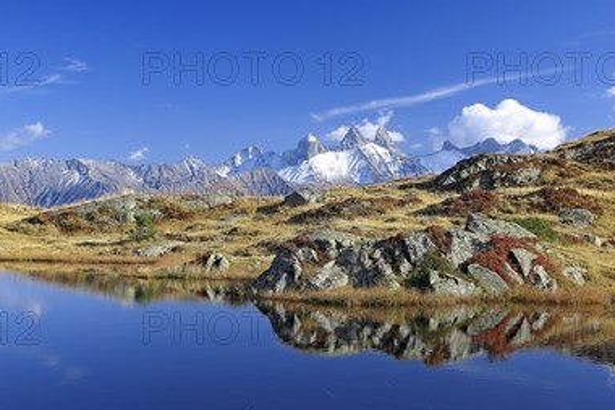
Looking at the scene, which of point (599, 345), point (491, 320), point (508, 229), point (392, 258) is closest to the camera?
point (599, 345)

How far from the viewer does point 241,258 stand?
72.1 metres

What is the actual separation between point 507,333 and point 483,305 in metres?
9.90

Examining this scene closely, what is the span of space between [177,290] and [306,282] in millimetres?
12742

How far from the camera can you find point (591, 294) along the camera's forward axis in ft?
168

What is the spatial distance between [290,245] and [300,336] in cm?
2154

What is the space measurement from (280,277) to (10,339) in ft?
78.5

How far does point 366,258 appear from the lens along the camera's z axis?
5356cm

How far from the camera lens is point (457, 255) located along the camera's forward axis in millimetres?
53876

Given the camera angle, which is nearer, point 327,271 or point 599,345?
point 599,345

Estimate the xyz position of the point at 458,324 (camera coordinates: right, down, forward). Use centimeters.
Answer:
(999, 794, 4148)

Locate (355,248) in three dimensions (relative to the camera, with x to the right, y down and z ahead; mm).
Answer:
(4178, 3885, 55349)

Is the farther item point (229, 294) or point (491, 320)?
point (229, 294)

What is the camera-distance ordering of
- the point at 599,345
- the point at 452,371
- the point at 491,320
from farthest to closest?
the point at 491,320 > the point at 599,345 > the point at 452,371

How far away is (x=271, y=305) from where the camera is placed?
4914cm

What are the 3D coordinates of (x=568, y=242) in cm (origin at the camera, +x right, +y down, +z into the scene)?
(2826, 410, 6861)

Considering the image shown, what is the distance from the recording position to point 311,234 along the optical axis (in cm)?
6263

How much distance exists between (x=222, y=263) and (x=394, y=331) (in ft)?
106

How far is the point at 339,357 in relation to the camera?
3235cm

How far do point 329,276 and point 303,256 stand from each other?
5136 millimetres

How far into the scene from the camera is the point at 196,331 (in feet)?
127

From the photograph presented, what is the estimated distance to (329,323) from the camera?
41.7 metres

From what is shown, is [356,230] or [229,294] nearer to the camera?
[229,294]
